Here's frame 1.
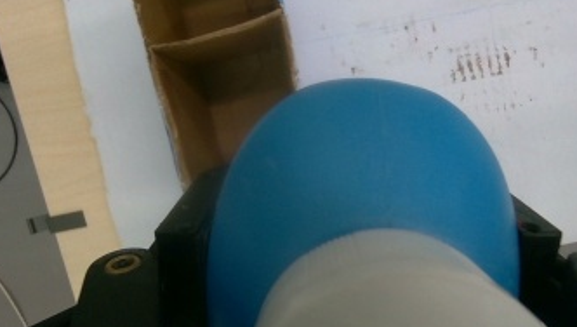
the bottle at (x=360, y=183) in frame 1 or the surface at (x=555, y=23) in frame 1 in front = The bottle at (x=360, y=183) in frame 1
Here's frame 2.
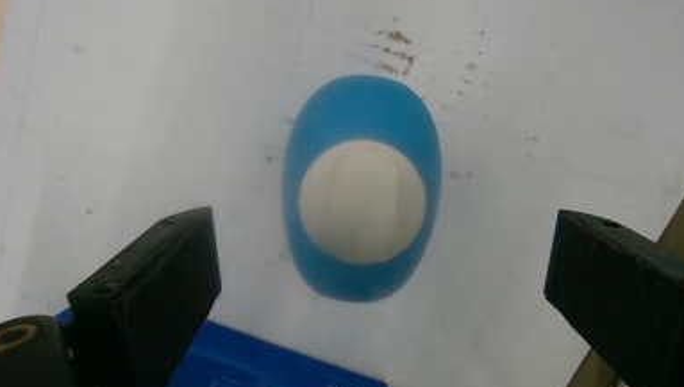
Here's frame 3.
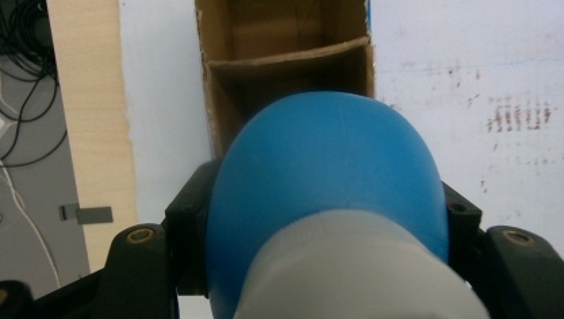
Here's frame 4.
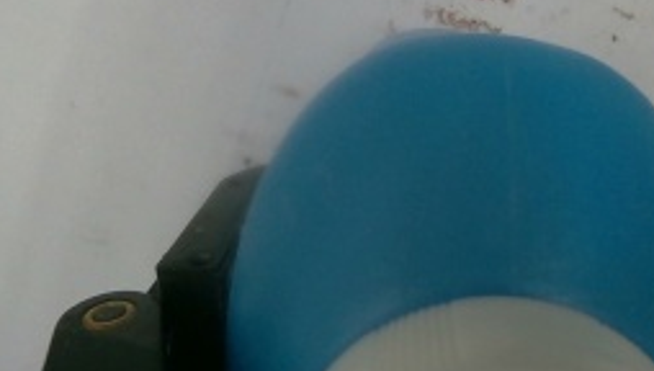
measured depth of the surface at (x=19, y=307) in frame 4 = 254 mm
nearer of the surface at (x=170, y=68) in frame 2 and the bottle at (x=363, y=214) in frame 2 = The bottle at (x=363, y=214) in frame 2
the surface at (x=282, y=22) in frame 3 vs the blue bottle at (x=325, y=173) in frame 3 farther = The surface at (x=282, y=22) in frame 3
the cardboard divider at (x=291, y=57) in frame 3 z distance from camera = 174 mm
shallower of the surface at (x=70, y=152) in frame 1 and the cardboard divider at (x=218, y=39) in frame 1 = The cardboard divider at (x=218, y=39) in frame 1
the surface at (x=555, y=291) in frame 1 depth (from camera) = 72 mm
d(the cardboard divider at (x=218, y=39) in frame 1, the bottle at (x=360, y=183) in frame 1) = 235 mm
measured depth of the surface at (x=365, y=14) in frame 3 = 170 mm
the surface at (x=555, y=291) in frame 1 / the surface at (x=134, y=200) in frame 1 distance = 457 mm
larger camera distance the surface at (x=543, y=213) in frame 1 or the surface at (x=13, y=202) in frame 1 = The surface at (x=13, y=202) in frame 1
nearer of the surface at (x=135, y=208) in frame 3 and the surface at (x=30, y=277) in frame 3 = The surface at (x=135, y=208) in frame 3
